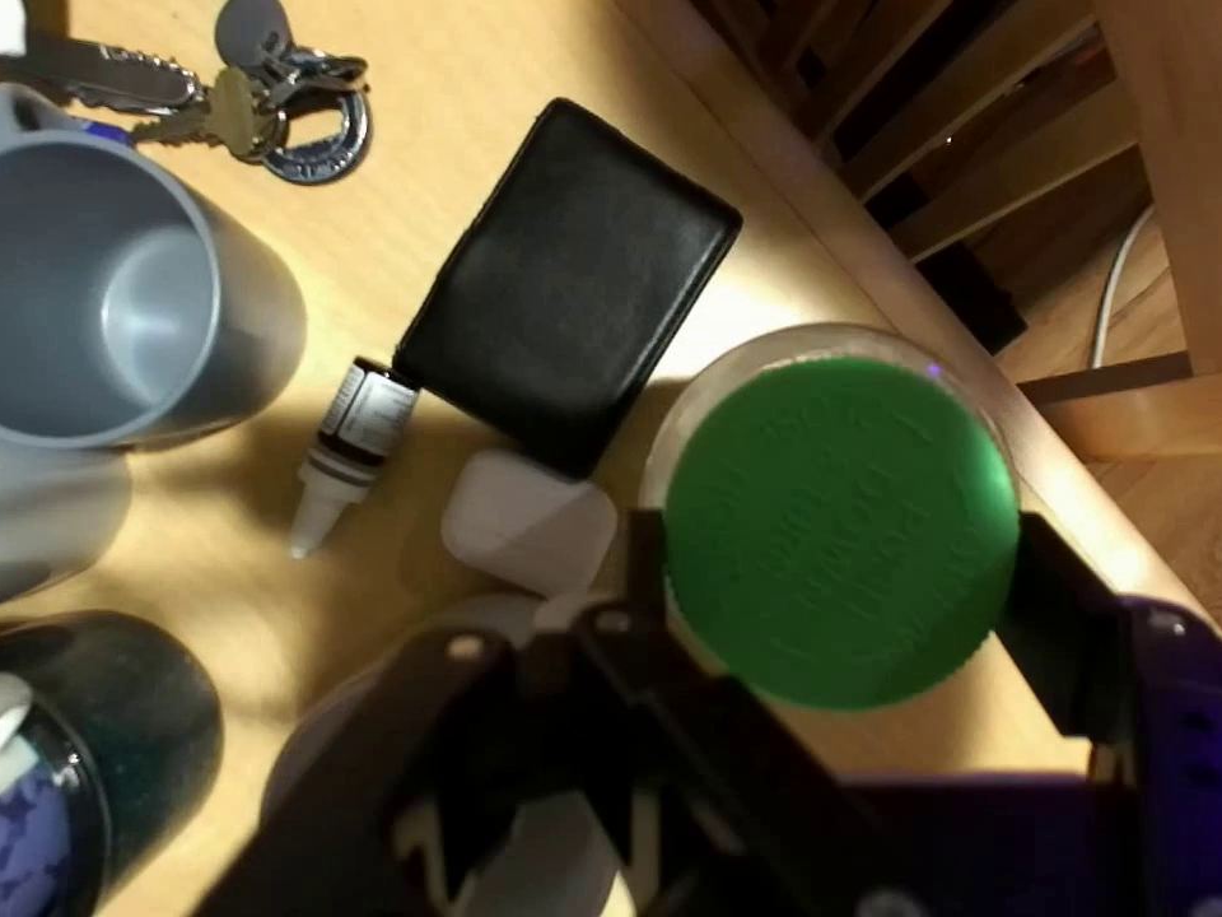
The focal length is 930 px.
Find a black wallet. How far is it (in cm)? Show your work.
Position in the image: (593, 246)
Edges: (484, 421), (650, 155)
Size in pixels = sqrt((650 - 484)^2 + (421 - 155)^2) = 314 px
Real size ≈ 10.9 cm
Distance = focal length * real size / size in pixels = 930 * 10.9 / 314 = 32.3 cm
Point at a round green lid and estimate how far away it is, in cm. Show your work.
Position in the image: (843, 513)
Edges: (841, 358), (841, 708)
Size in pixels = 708 - 358 = 350 px
Real size ≈ 6.0 cm
Distance = focal length * real size / size in pixels = 930 * 6.0 / 350 = 15.9 cm
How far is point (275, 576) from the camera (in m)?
0.348
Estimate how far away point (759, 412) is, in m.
0.157
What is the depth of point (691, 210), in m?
0.321
